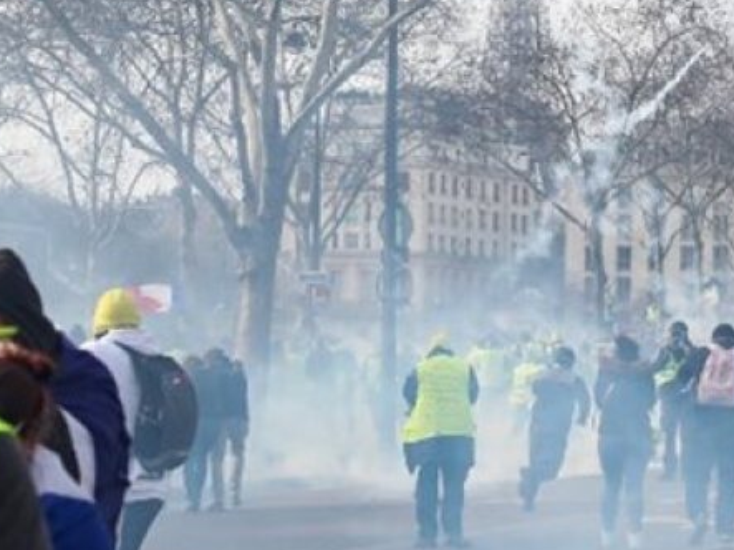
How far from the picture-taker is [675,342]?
26943 mm

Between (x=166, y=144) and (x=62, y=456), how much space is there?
3459cm

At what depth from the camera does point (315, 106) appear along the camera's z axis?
40.5 m

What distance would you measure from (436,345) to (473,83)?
3881 cm

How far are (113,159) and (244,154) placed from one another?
3802 cm

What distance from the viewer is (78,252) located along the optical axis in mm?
80257

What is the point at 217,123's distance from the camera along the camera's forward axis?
60.6 metres

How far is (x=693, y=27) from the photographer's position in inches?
2548

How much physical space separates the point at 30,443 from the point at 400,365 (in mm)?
50126

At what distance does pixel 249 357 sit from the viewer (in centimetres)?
4208

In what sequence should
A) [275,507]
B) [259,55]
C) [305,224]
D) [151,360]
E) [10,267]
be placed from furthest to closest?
[305,224] > [259,55] > [275,507] > [151,360] > [10,267]

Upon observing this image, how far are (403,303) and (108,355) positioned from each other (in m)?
29.3

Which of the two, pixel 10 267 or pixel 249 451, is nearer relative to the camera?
pixel 10 267

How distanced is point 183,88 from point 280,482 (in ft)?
64.3

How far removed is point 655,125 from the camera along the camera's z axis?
73037 mm

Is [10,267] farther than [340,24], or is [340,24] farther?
[340,24]

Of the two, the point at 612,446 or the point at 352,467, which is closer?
the point at 612,446

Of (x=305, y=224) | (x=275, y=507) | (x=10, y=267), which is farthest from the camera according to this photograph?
(x=305, y=224)

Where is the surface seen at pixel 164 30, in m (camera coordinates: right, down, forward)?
(-2.85, -3.45, 41.99)

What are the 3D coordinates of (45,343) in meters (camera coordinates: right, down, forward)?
(-0.71, 0.15, 6.64)

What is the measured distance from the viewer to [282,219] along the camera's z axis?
42.4 m

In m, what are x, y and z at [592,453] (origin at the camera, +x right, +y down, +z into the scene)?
(3.43, 2.71, 45.25)

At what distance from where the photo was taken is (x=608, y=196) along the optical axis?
72.7m
